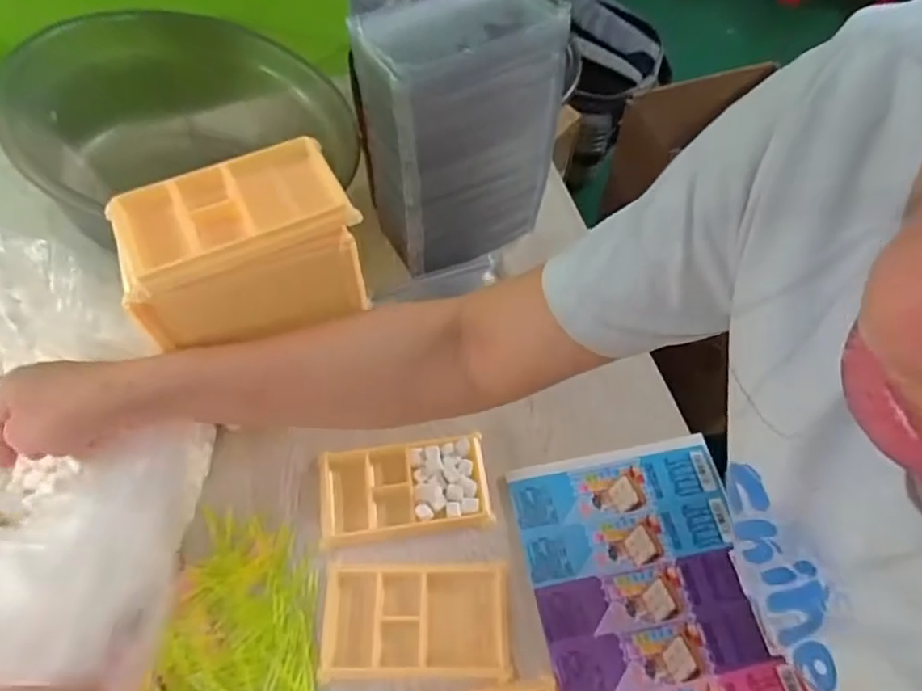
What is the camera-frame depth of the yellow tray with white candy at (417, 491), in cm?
47.6
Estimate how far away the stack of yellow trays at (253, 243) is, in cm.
37.6
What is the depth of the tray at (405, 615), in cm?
42.3
